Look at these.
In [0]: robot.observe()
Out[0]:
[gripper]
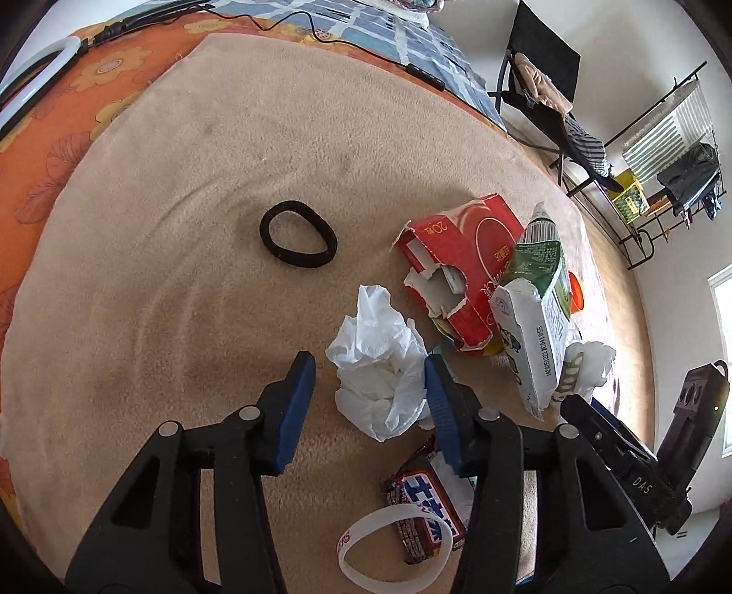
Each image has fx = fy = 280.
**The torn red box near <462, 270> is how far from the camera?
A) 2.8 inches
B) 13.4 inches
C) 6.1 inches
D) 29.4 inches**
C

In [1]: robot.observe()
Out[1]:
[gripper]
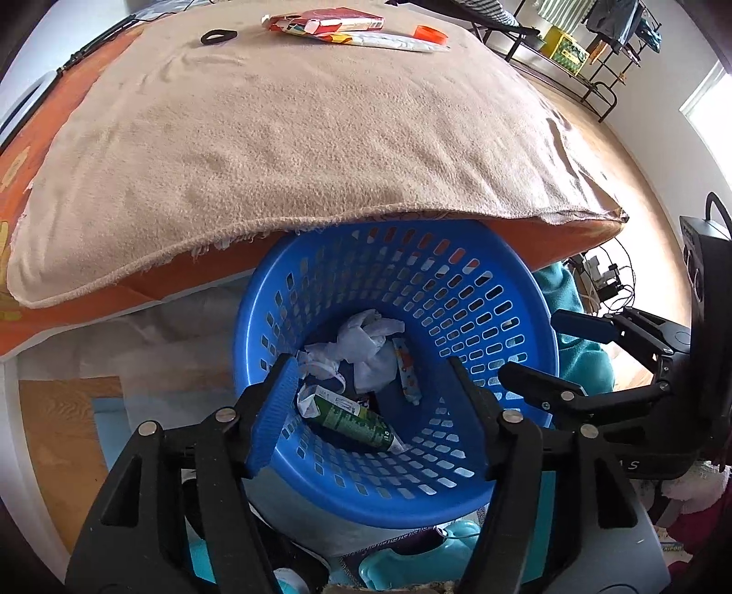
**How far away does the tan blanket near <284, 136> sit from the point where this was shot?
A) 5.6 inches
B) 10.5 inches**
A

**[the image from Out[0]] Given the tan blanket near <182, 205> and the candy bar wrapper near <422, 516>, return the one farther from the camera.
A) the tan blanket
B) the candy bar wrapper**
A

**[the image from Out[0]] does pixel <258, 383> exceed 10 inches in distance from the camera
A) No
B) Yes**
A

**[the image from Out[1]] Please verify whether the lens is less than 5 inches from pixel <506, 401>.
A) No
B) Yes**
A

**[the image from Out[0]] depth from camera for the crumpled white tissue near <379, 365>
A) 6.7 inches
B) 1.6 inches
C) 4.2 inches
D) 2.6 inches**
C

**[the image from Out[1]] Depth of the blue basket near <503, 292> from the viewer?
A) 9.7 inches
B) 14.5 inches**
A

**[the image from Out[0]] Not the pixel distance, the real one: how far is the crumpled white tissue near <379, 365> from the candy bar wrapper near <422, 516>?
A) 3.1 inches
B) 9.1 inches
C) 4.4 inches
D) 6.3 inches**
A

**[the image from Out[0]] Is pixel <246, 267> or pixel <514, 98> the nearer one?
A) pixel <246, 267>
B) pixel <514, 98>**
A

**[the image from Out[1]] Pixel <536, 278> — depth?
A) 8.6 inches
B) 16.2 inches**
B

